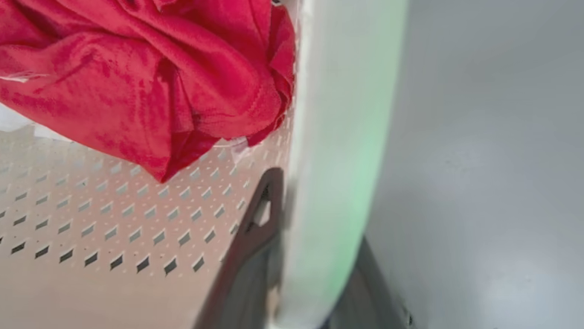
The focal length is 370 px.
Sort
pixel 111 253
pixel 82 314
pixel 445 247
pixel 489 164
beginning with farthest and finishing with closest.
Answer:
1. pixel 445 247
2. pixel 489 164
3. pixel 111 253
4. pixel 82 314

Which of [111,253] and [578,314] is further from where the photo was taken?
[578,314]

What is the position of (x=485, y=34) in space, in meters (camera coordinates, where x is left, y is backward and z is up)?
(-0.158, -0.296, 0.107)

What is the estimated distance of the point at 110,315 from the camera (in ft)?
0.514

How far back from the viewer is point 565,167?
1.137ft

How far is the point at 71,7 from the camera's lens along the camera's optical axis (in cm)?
15.5

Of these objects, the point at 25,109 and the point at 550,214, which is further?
the point at 550,214

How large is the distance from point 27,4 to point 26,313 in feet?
0.434

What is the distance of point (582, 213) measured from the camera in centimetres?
36.4

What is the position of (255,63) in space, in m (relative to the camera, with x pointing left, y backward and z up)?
(0.018, -0.177, 0.049)

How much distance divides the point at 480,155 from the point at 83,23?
33.3 centimetres

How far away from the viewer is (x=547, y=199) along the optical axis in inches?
14.26

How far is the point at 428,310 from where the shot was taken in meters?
0.455

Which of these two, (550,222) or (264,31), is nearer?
(264,31)

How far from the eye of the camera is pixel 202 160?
22.4 cm

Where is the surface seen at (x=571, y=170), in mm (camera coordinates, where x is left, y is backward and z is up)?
(-268, -347, -5)

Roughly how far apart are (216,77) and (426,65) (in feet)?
0.691

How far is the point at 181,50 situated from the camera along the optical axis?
0.164 meters

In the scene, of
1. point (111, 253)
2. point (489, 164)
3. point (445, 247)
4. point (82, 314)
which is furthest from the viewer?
point (445, 247)

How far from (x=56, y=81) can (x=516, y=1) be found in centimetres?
31.9

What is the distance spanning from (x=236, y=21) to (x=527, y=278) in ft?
1.362

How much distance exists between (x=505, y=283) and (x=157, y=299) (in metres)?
0.394

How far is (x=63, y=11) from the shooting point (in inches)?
6.26
